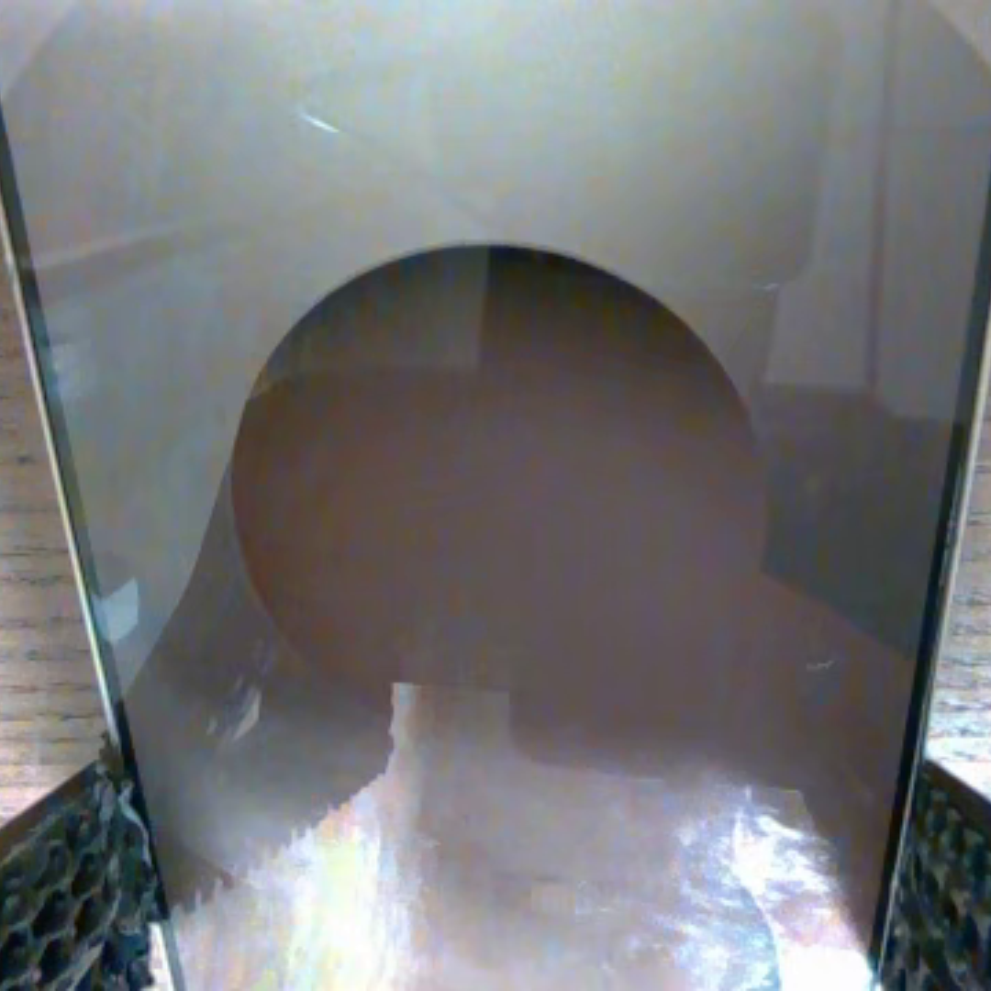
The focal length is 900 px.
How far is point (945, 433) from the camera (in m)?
0.077
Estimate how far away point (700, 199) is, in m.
0.068
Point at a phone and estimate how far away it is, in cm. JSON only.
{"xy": [510, 279], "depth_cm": 7.1}
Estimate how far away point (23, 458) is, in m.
0.085
